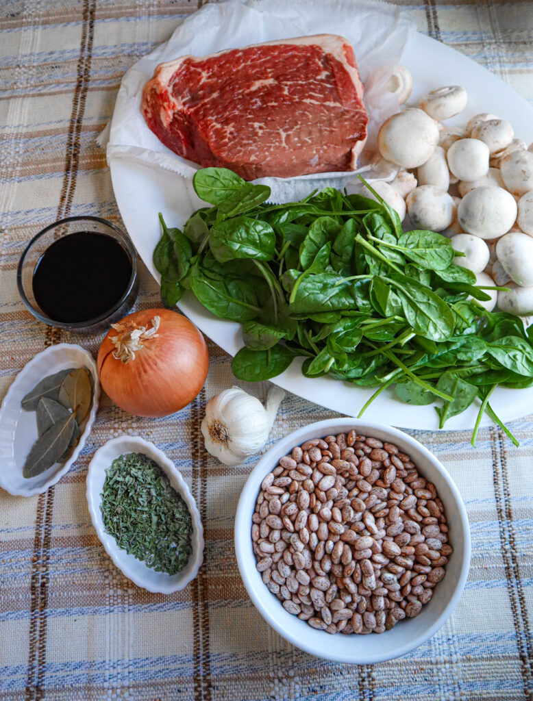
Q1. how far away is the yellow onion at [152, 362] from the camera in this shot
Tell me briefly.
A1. 22.2in or so.

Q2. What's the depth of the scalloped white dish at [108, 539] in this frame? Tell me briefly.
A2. Close to 22.5in.

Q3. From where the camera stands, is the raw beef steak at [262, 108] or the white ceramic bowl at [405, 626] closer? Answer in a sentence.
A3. The nearer one is the white ceramic bowl.

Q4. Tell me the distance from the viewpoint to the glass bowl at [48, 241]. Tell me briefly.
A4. Estimated at 25.1in.

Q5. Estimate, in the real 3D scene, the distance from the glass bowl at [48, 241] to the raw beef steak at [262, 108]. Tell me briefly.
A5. About 8.0in, straight-line.

